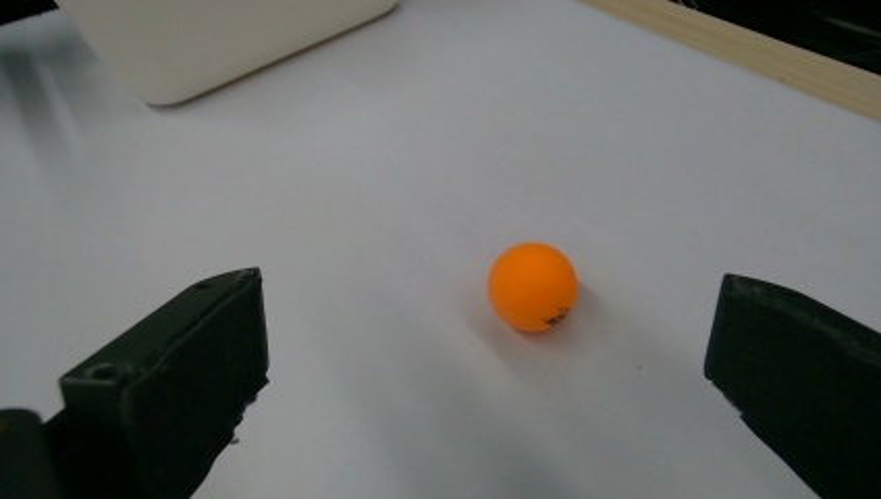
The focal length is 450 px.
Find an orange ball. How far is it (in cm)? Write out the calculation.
Pixel: (532, 281)
Edges: (494, 309), (571, 263)
Size in pixels = √((571 − 494)² + (309 − 263)²) = 90 px
Actual size ≈ 3.9 cm
Depth = focal length × actual size / size in pixels = 450 × 3.9 / 90 = 19.5 cm
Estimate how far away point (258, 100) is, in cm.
33.9
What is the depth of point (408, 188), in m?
0.275
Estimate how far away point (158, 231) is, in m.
0.265
